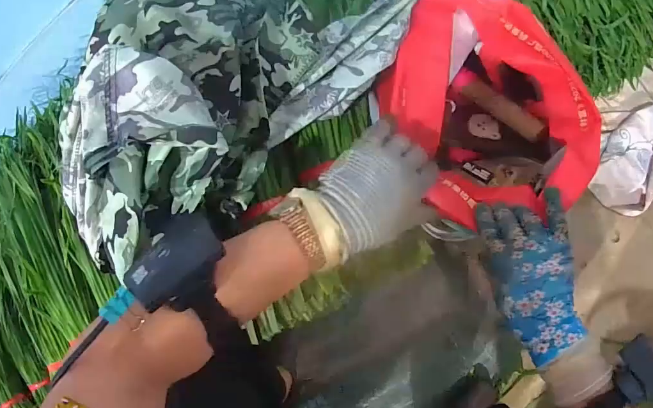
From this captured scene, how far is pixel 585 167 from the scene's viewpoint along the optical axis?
332mm

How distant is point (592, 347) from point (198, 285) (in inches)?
12.44

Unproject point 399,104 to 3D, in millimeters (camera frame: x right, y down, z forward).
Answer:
(76, -107, 405)

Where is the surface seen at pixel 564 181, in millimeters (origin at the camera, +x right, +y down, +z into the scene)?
(222, -22, 321)

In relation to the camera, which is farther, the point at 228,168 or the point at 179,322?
the point at 228,168

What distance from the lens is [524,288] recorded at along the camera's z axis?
298mm

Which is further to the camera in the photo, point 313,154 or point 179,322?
point 313,154

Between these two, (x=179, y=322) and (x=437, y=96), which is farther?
(x=437, y=96)

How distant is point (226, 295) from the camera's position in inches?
10.73

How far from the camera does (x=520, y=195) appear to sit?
36.8cm

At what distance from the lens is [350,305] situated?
0.70m

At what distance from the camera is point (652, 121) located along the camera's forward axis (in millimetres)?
603

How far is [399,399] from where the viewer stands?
25.60 inches

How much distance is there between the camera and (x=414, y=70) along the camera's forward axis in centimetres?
40.8

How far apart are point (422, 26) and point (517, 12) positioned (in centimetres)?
11.4

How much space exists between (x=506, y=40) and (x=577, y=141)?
0.461 feet

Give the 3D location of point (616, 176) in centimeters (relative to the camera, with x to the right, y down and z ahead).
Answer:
(56.5, -5.5, 62.2)

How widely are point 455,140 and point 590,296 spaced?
459mm

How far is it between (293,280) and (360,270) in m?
0.41

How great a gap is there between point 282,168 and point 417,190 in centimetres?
15.5

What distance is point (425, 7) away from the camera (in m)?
0.39
